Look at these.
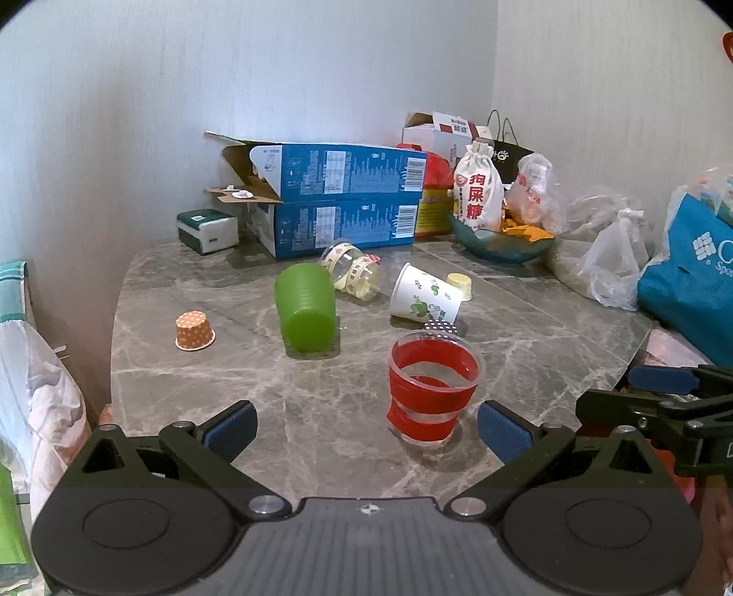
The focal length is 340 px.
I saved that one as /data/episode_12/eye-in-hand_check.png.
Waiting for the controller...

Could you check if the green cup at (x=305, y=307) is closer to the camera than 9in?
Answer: no
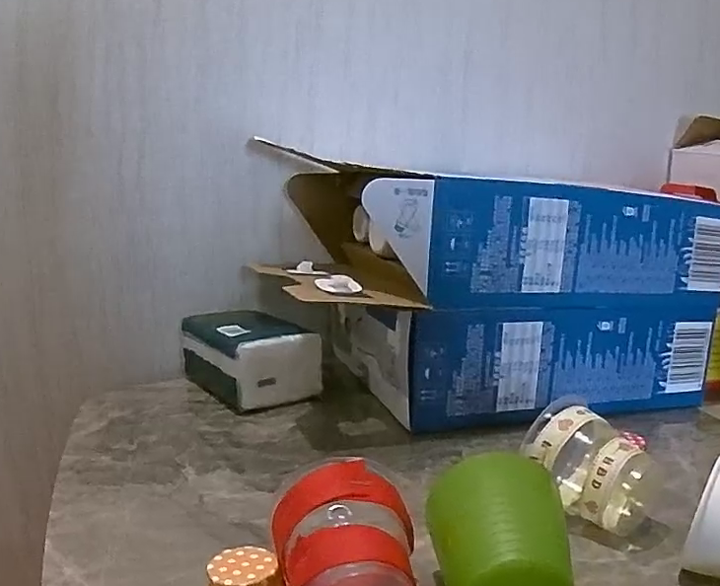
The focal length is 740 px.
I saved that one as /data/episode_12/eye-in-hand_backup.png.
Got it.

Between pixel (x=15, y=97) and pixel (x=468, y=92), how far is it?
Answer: 19.0in
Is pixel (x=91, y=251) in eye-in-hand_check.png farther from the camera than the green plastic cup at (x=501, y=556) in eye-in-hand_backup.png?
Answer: yes
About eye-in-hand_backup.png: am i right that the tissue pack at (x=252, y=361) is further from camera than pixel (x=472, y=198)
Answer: yes
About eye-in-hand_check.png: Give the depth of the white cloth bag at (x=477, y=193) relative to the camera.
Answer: 23.9in
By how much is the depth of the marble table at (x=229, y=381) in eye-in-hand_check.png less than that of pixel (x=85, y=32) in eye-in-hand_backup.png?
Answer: 14.2in
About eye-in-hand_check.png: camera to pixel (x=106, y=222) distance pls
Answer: 21.9in
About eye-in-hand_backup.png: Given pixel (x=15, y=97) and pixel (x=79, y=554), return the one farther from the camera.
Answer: pixel (x=15, y=97)
